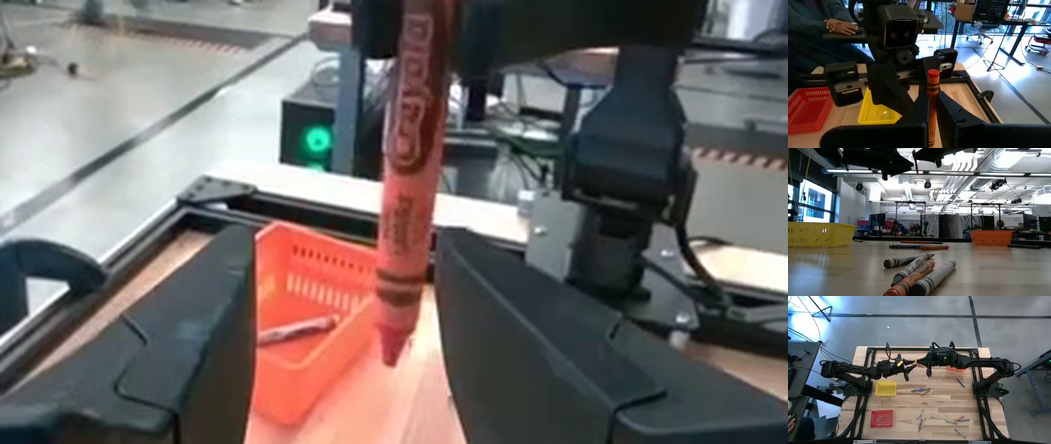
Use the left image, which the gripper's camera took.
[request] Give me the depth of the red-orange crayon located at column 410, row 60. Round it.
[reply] Approx. 10 centimeters
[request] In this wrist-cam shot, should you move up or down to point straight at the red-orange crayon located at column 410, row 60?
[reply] Up
